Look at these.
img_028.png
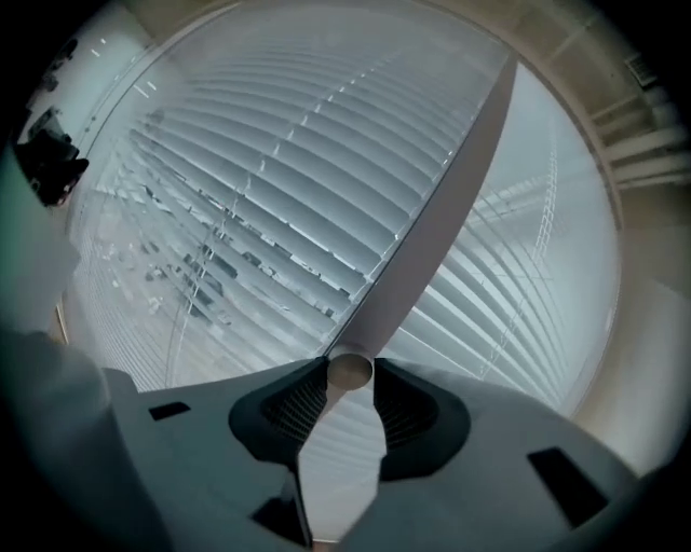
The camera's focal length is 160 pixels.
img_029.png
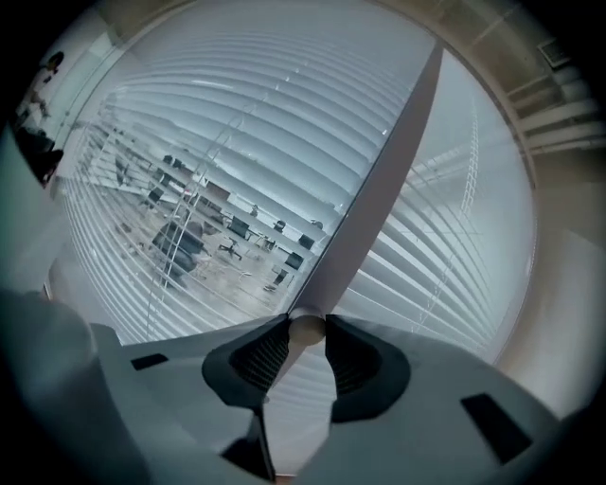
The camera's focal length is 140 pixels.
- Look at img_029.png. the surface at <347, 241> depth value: 12.2 centimetres
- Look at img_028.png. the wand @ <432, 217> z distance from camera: 11.0 centimetres
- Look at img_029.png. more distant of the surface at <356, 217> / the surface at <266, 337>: the surface at <356, 217>
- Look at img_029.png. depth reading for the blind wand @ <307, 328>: 10.2 centimetres
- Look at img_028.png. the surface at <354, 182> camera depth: 14.5 centimetres
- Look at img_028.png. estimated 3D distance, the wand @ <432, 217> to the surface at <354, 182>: 8.1 centimetres
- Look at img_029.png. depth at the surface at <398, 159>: 12.0 centimetres
